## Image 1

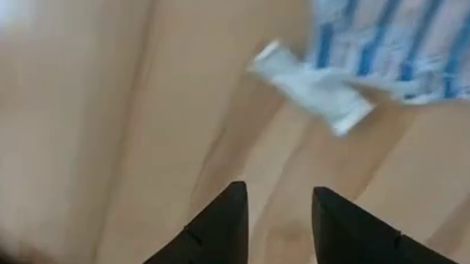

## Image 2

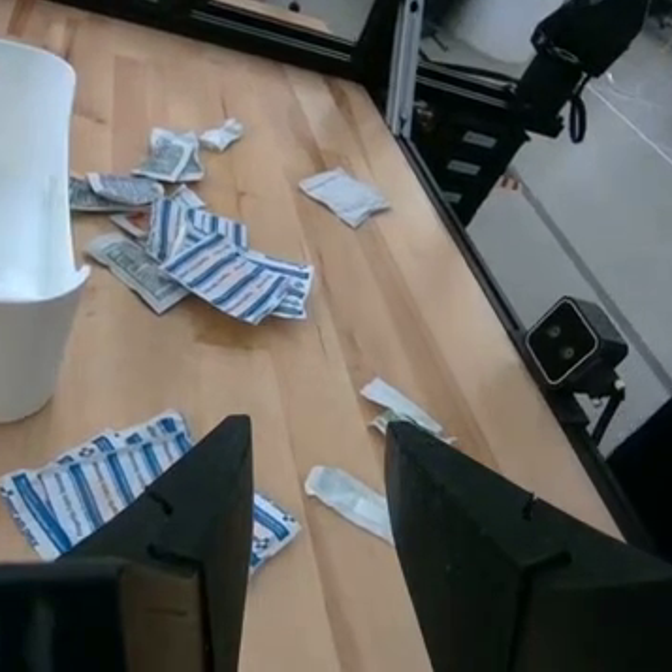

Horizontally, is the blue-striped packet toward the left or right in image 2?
Left
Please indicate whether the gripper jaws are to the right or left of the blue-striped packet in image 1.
Left
